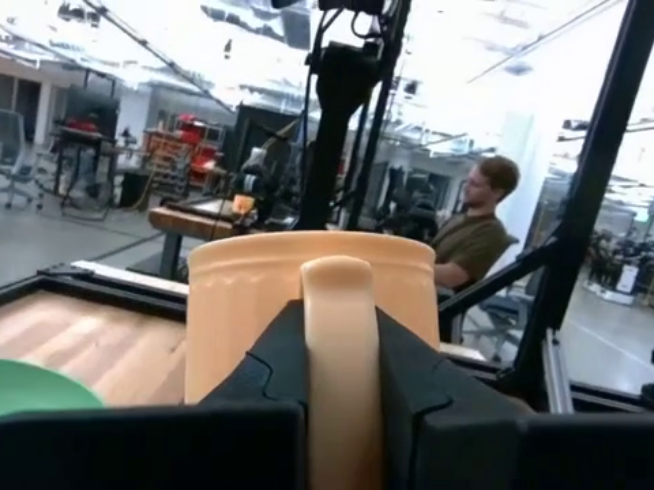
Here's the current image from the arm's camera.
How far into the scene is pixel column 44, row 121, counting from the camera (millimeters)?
4790
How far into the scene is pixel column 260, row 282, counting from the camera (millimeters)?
116
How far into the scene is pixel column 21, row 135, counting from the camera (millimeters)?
4738
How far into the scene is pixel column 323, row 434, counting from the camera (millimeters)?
75
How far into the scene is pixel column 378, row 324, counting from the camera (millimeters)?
90
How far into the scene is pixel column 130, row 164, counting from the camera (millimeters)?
4885
